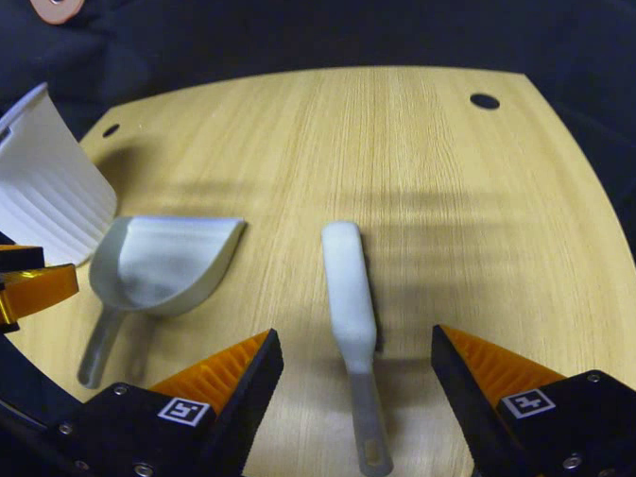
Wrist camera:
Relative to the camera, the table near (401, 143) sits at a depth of 357 millimetres.
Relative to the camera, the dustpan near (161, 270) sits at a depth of 309 millimetres.
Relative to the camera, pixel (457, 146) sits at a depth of 342 millimetres.
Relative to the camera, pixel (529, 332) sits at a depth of 216 millimetres.
